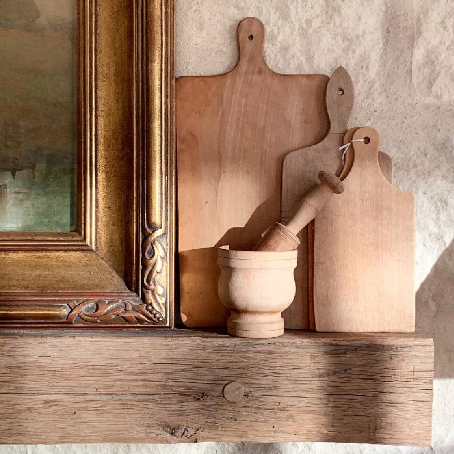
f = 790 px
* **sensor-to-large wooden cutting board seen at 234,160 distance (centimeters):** 113
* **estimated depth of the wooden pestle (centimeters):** 107
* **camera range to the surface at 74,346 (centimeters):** 105
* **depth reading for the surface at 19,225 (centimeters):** 112
